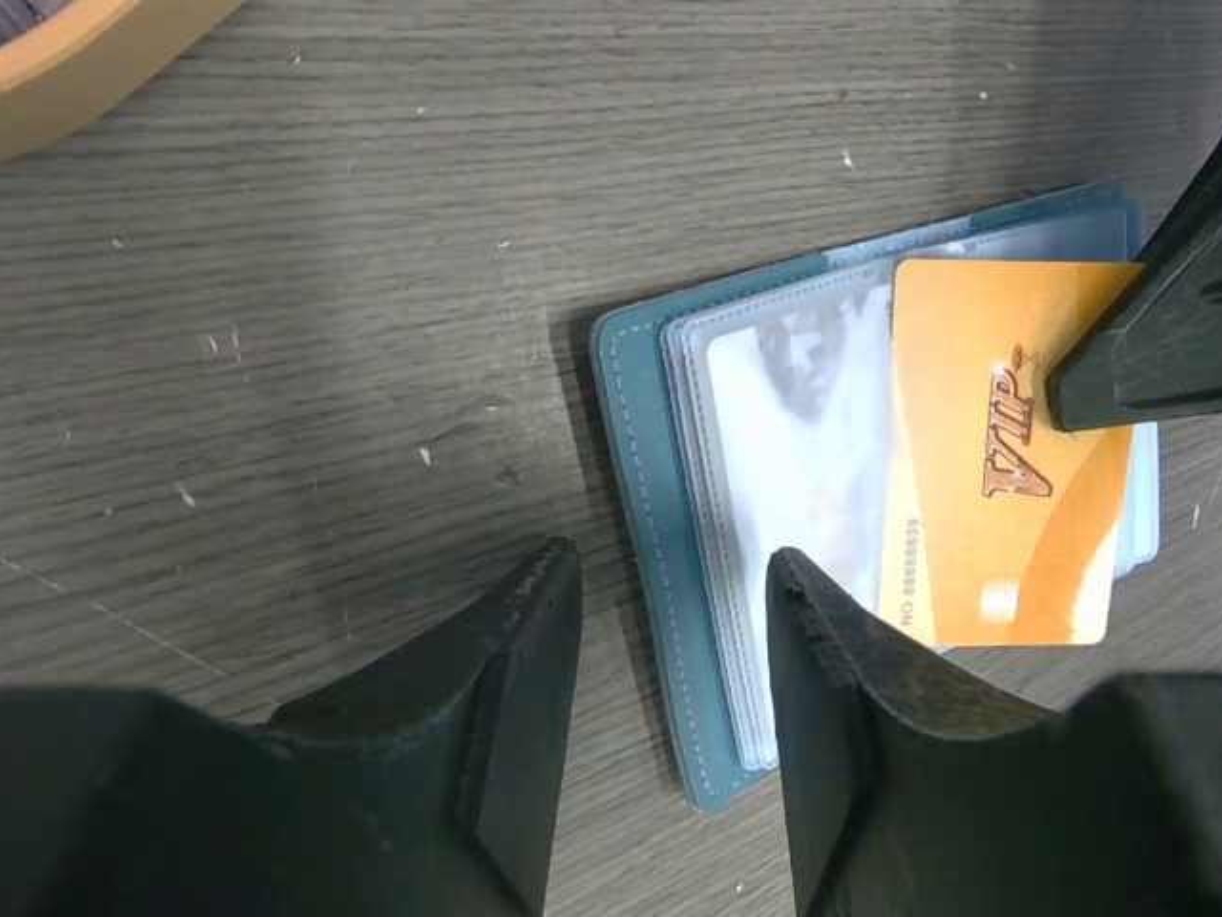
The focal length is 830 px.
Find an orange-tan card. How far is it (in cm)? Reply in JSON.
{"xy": [1007, 486], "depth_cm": 18.0}
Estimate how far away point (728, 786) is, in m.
0.169
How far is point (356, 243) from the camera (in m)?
0.125
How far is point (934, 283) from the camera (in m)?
0.169
